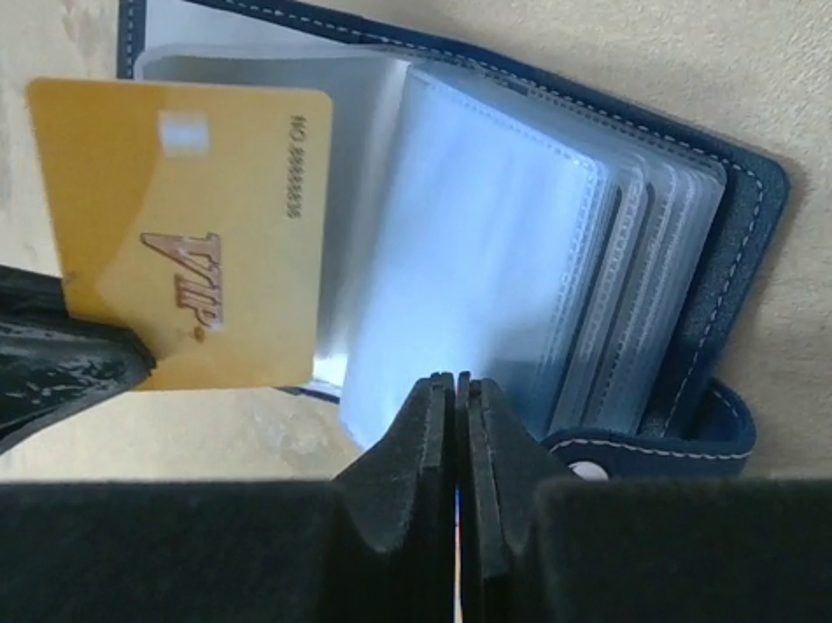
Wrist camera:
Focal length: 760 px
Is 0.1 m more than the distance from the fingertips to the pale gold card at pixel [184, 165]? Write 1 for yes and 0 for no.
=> 1
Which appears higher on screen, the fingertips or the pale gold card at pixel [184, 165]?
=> the pale gold card at pixel [184, 165]
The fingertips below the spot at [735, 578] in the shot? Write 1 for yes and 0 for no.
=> 0
